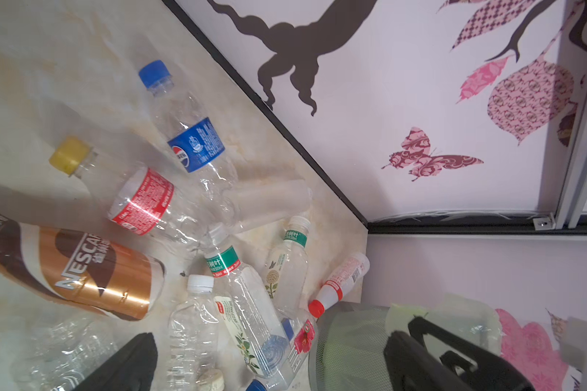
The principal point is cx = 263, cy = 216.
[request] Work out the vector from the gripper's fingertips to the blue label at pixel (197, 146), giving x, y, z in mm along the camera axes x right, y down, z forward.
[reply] [-81, -117, 187]
